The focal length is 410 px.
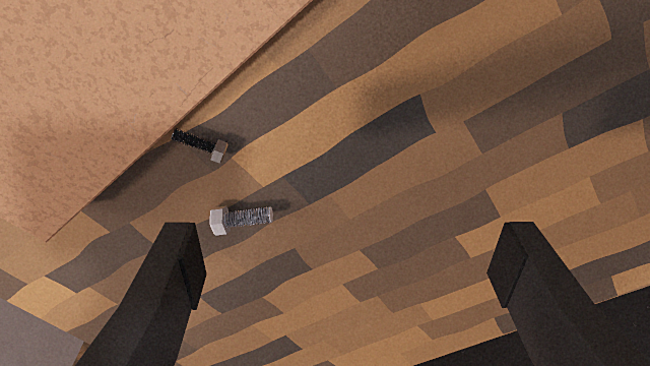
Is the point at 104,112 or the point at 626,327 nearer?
the point at 104,112

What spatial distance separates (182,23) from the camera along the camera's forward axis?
12.4 centimetres

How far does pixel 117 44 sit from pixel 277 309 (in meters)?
0.180

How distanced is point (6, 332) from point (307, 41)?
66.78 inches

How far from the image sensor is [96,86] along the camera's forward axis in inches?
5.37

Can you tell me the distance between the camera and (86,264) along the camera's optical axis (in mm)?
228

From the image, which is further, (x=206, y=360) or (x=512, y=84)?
(x=206, y=360)

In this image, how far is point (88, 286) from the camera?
23.9cm

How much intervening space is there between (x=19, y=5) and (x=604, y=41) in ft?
0.652

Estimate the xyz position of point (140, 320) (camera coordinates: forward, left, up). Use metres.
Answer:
(0.092, 0.041, -0.031)

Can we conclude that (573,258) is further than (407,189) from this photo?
Yes

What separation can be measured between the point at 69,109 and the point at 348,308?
186mm

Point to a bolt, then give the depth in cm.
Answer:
(238,218), 19.7 cm

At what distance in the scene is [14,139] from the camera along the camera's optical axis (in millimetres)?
148

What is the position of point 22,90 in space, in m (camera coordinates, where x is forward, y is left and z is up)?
(0.137, 0.101, 0.031)

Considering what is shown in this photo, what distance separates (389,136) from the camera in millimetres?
180

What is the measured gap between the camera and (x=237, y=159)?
0.186 meters

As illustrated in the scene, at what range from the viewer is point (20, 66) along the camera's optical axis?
0.432 ft
